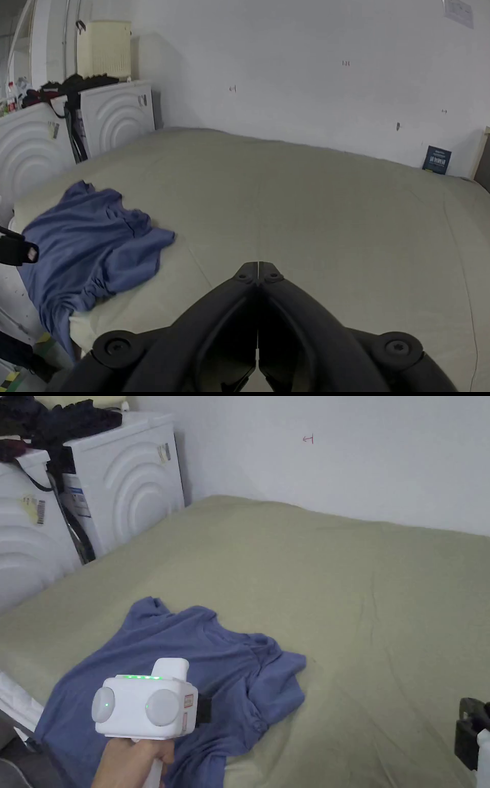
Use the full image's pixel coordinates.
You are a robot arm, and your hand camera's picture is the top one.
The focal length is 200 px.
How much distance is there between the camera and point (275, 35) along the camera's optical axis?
86.4 cm

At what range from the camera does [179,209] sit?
52.0cm

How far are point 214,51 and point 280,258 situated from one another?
48.12 inches

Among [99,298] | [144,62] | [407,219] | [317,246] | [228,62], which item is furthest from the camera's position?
[144,62]

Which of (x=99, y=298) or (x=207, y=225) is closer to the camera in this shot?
(x=99, y=298)

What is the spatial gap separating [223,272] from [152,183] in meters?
0.42

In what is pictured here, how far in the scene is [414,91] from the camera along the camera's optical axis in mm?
708

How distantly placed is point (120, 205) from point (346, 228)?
612 millimetres

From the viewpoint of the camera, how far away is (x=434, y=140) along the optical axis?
2.508 ft

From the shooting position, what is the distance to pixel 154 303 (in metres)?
0.30

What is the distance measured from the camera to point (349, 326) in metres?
0.26

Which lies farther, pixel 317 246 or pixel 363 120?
pixel 363 120

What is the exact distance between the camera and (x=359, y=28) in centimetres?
67.3

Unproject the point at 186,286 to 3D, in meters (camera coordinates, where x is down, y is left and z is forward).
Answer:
(0.162, 0.106, 0.335)

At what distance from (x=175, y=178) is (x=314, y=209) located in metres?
0.45

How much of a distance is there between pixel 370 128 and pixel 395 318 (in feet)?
3.19

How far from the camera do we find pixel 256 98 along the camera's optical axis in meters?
1.09

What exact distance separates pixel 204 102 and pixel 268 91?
0.44 meters

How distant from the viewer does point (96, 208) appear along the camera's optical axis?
500 millimetres

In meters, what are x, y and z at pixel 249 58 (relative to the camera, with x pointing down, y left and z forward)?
(-0.774, -0.016, 0.984)

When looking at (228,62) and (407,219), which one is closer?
(407,219)

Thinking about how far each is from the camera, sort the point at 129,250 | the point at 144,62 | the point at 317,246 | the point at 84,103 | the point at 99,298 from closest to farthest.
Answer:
the point at 99,298, the point at 129,250, the point at 317,246, the point at 84,103, the point at 144,62

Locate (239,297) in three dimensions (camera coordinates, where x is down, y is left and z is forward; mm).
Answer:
(43, 3, 80)
